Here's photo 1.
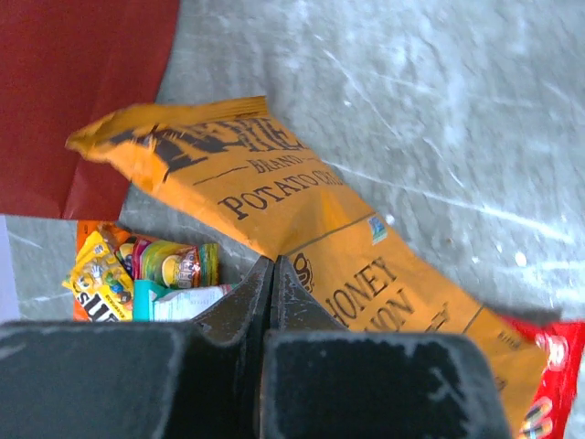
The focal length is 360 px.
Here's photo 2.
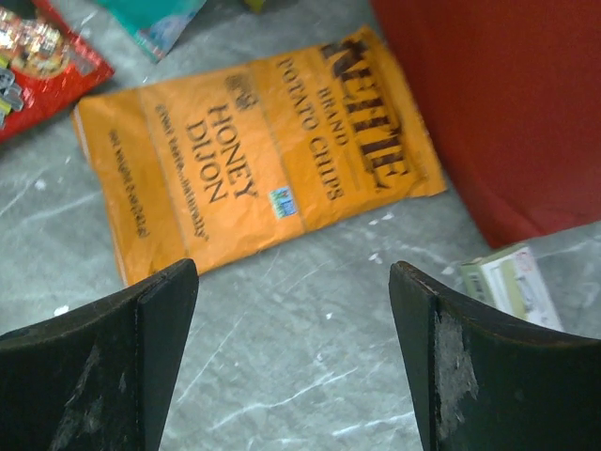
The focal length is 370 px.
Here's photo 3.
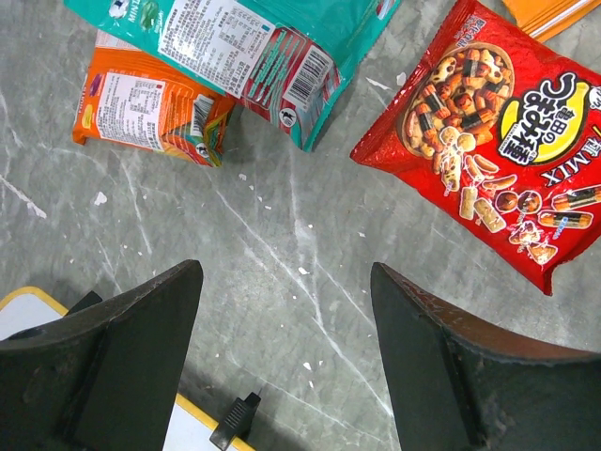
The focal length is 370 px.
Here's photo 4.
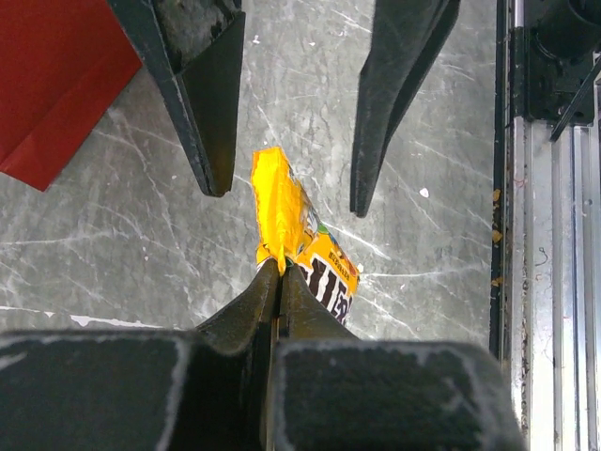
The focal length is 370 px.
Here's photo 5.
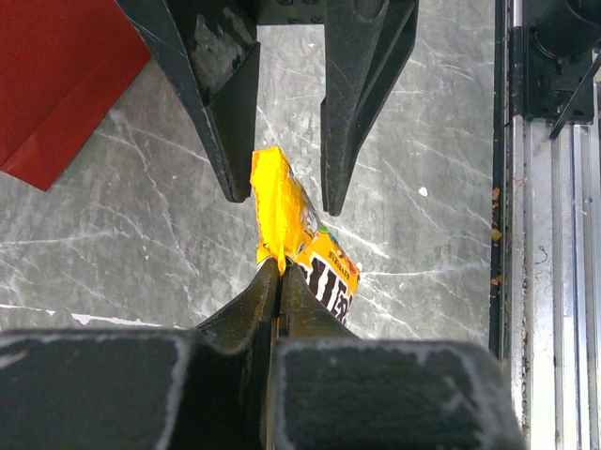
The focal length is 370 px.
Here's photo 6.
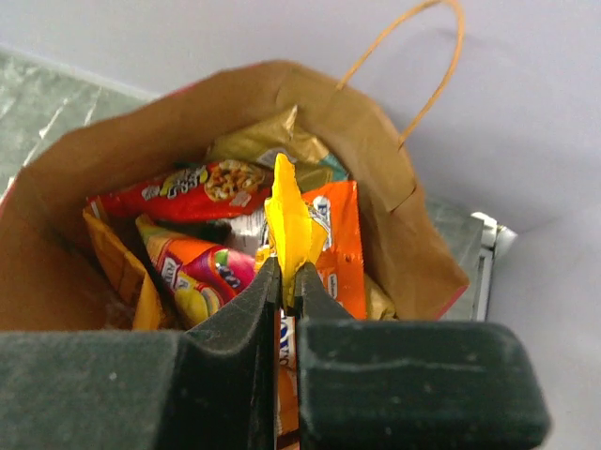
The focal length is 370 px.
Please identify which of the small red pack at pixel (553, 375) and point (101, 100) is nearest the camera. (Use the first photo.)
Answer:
small red pack at pixel (553, 375)
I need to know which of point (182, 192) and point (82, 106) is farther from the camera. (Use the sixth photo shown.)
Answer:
point (82, 106)
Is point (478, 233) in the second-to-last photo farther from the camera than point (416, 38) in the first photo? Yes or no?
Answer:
yes
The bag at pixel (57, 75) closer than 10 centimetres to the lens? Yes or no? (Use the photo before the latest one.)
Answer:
no
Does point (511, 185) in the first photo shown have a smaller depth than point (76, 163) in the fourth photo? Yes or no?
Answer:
yes
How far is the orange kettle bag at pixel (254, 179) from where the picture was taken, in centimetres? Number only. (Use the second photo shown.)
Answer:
31.0
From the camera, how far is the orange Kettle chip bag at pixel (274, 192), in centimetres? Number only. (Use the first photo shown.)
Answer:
17.7
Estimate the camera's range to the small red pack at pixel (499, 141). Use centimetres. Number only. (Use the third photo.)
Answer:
19.5
